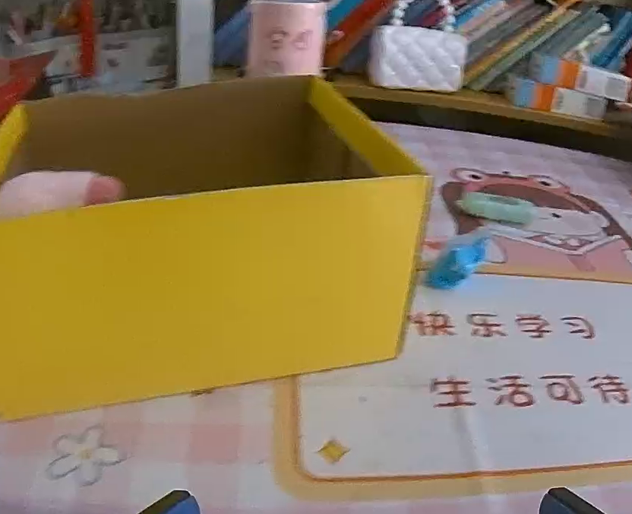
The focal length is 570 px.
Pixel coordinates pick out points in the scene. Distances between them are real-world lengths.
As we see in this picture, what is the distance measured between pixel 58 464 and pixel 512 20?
0.797 m

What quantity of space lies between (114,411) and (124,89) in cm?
67.5

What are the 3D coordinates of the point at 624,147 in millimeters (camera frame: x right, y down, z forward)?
(468, -187, 778)

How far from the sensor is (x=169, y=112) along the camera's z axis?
42.7cm

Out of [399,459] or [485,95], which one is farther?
[485,95]

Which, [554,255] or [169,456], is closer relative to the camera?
[169,456]

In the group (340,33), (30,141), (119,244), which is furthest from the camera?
(340,33)

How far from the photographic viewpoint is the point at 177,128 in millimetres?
436

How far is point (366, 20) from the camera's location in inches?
29.74

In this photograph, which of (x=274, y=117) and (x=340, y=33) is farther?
(x=340, y=33)

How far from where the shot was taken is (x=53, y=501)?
235 millimetres

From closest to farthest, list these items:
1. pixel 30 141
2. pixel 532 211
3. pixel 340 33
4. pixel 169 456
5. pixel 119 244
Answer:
1. pixel 119 244
2. pixel 169 456
3. pixel 30 141
4. pixel 532 211
5. pixel 340 33

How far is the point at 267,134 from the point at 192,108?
6.6 centimetres

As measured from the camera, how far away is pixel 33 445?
0.263 m

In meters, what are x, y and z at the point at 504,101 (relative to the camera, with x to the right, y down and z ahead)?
(0.266, -0.235, 0.778)

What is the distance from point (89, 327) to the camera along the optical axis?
0.857 feet

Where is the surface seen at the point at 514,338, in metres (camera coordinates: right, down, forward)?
(0.134, 0.053, 0.363)

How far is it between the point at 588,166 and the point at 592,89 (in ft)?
0.479

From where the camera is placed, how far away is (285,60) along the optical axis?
60.3 cm

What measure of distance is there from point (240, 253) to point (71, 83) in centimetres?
68.9

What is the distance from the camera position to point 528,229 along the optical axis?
20.09 inches

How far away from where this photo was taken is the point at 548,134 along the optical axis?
0.786 metres

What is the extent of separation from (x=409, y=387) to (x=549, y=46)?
672mm
